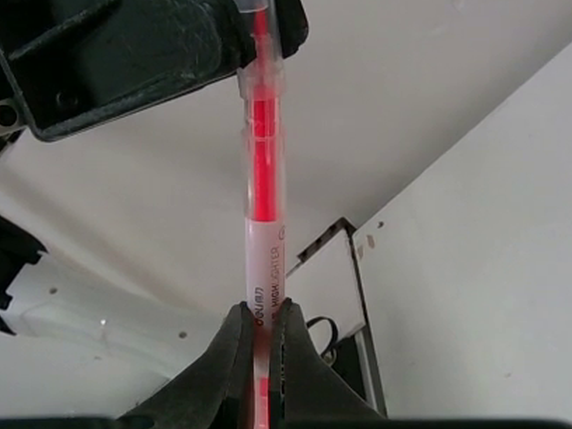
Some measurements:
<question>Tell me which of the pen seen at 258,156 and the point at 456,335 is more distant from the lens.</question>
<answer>My answer is the point at 456,335.</answer>
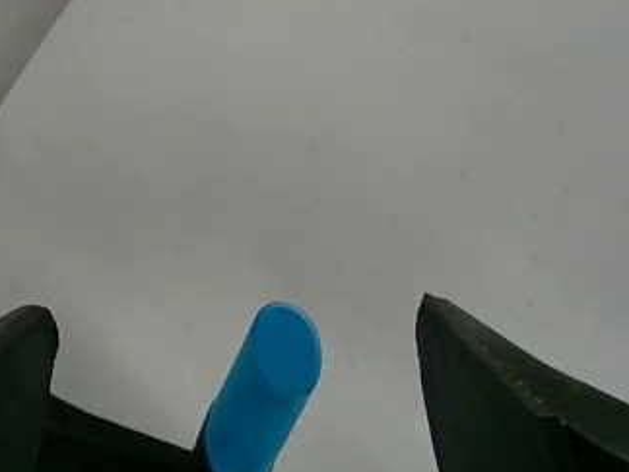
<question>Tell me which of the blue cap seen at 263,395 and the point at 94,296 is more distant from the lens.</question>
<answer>My answer is the point at 94,296.</answer>
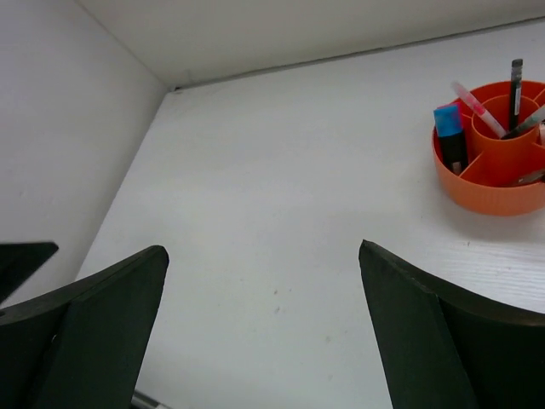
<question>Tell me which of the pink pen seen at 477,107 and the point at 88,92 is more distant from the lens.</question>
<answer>My answer is the point at 88,92.</answer>
